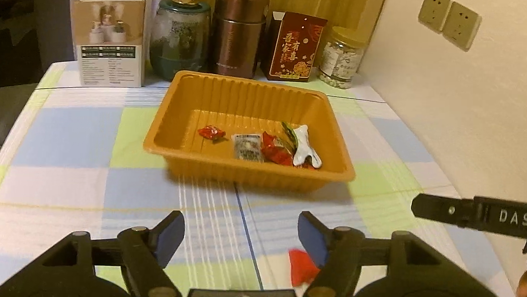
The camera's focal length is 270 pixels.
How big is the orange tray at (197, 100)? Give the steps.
True size ≈ 27.5 cm
Edge pixels: (153, 119), (345, 145)
Size in pixels = sqrt((345 - 153)^2 + (145 - 119)^2) = 194 px
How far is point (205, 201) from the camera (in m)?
0.35
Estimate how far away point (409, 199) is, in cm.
41.3
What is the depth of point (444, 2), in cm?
42.8
